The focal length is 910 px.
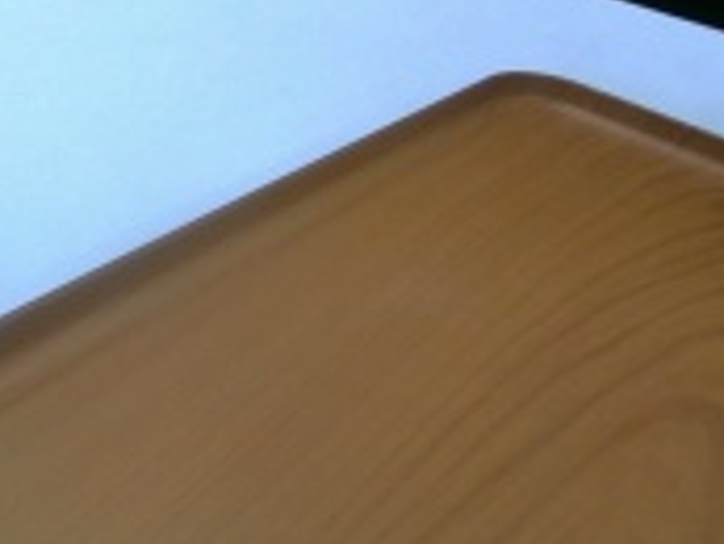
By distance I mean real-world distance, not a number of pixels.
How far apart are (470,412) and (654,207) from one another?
16.0 centimetres

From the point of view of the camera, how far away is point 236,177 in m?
0.33

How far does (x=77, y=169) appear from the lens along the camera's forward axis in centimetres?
31.0

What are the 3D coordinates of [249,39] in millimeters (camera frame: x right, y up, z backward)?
(-56, 114, -437)

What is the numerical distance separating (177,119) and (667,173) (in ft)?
0.66

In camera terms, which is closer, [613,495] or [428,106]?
[613,495]

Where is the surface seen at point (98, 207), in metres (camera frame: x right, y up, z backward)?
(-0.088, 0.022, -0.293)

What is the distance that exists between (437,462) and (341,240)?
0.309ft

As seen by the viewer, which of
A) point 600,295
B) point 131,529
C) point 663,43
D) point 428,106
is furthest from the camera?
point 663,43

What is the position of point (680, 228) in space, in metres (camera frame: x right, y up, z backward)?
(0.115, 0.017, -0.357)

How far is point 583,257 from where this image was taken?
0.33 m

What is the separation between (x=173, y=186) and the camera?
31.3cm

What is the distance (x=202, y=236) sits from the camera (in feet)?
0.91

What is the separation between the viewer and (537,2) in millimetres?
574

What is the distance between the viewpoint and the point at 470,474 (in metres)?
0.23

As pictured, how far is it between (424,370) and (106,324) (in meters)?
0.09

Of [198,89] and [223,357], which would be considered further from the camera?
[198,89]

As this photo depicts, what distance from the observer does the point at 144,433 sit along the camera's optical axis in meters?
0.21

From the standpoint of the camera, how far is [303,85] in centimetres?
40.6

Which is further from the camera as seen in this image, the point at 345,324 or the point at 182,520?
the point at 345,324

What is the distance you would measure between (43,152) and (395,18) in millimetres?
250

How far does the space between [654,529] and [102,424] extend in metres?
0.13

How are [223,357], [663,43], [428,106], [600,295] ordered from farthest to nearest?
1. [663,43]
2. [428,106]
3. [600,295]
4. [223,357]
